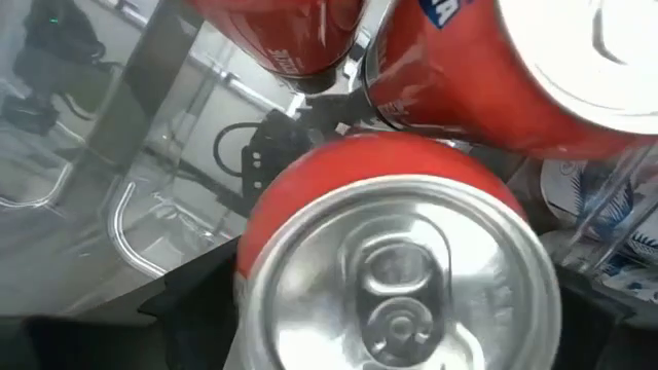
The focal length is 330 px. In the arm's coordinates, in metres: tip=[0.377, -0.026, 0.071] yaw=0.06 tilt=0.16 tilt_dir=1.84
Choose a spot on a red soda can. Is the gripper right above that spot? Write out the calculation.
Red soda can: at (396, 268)
Where the gripper would land: (361, 244)
Offset right in the picture: about 0.004 m
Offset up in the picture: about 0.013 m, ignoring height (the point only appears below the landing spot because of the viewpoint)
Picture right, in the arm's axes = (cos(yaw), sin(yaw)) = (cos(0.06), sin(0.06)) = (0.998, 0.060)
Picture up, in the arm's axes = (-sin(yaw), cos(yaw)) = (-0.060, 0.998)
Move = offset right * picture right + offset up * picture up = 0.004 * (0.998, 0.060) + 0.013 * (-0.060, 0.998) = (0.003, 0.013) m
Target = tip + move = (0.377, -0.026) + (0.003, 0.013) = (0.380, -0.013) m
Distance to move = sqrt(0.003^2 + 0.013^2) = 0.013 m
Lined up (within 0.02 m)? 0.013 < 0.02, so yes
